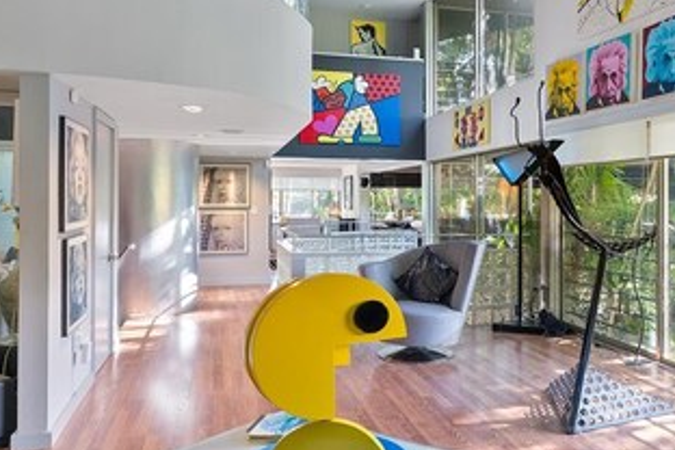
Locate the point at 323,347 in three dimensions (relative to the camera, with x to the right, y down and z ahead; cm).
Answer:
(-4, 46, 233)

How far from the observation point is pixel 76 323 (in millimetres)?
4560

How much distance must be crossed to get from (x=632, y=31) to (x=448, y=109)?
451cm

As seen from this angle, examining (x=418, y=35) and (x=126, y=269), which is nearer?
(x=126, y=269)

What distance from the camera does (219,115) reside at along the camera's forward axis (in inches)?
205

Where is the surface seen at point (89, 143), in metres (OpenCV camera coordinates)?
(-1.79, -0.61, 4.74)

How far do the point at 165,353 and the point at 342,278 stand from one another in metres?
4.12

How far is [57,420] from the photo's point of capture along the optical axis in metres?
4.03

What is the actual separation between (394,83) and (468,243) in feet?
17.9

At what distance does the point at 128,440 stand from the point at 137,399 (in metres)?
0.82

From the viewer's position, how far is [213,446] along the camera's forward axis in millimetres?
2893

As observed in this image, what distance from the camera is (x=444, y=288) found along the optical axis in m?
5.63

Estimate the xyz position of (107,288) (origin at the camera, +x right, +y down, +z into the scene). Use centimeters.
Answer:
(-201, 55, 578)

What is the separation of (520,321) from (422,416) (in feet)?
9.72

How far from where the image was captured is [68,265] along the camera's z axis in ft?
13.8

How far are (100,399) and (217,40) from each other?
271 cm

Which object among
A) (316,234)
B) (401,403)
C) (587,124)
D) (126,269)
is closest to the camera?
(401,403)

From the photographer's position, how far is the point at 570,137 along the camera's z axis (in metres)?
6.02

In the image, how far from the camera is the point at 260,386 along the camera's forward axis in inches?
90.6

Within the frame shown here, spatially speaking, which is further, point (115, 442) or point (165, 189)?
point (165, 189)

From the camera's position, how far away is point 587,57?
5.58m

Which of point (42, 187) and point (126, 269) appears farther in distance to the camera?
point (126, 269)

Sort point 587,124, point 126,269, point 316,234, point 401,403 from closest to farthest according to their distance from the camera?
1. point 401,403
2. point 587,124
3. point 126,269
4. point 316,234
